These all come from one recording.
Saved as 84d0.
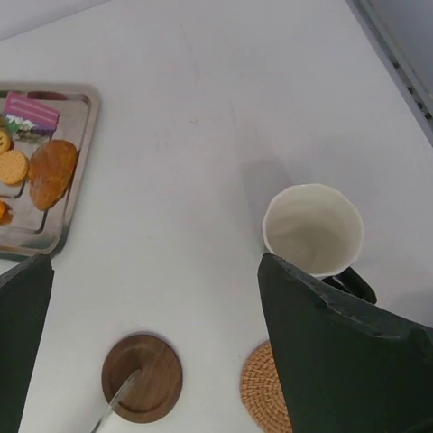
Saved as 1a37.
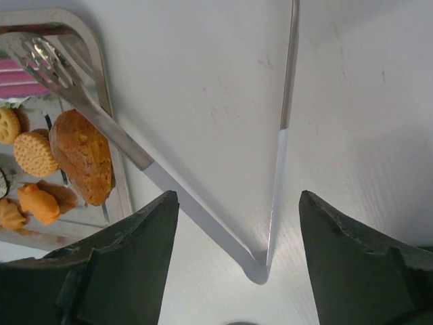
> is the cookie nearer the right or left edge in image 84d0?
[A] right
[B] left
B
